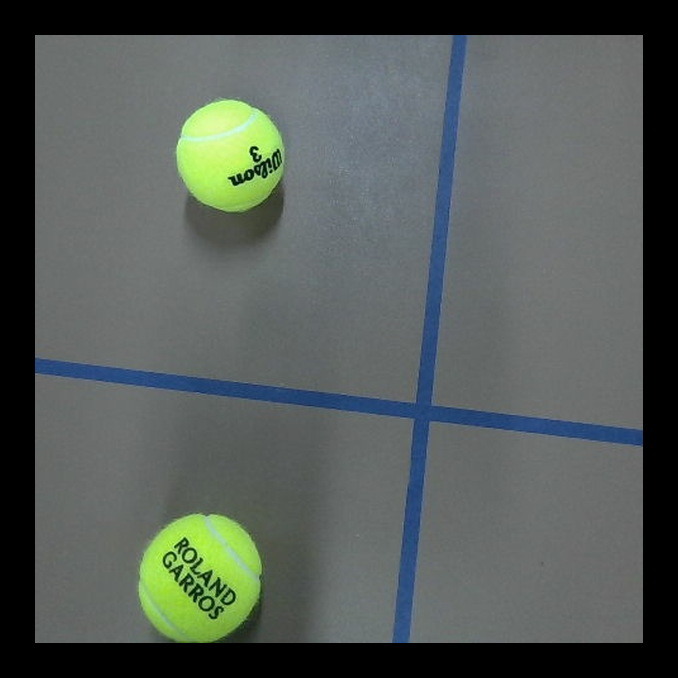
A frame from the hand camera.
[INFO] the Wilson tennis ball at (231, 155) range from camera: 35.2 centimetres
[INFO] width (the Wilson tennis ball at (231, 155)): 6.8 centimetres
